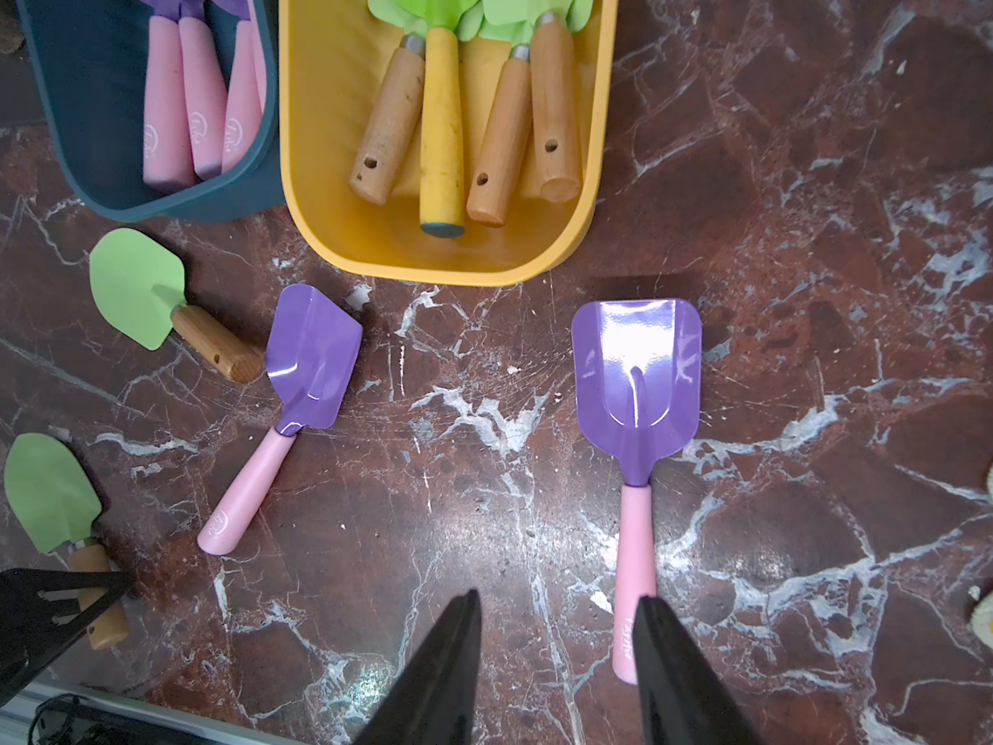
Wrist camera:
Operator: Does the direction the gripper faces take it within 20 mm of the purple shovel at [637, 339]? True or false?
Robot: false
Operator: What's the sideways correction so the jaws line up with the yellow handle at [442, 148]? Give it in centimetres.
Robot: Roughly 6.4 cm to the left for the yellow handle at [442, 148].
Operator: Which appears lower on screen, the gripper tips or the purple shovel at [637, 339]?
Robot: The gripper tips are lower in the photo.
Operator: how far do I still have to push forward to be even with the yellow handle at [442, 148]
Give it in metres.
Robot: Around 0.194 m to go.
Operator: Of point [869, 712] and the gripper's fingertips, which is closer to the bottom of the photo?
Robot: Point [869, 712] is nearer the bottom of the photo than the gripper's fingertips.
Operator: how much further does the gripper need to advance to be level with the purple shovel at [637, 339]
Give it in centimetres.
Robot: 15.1 cm or so.
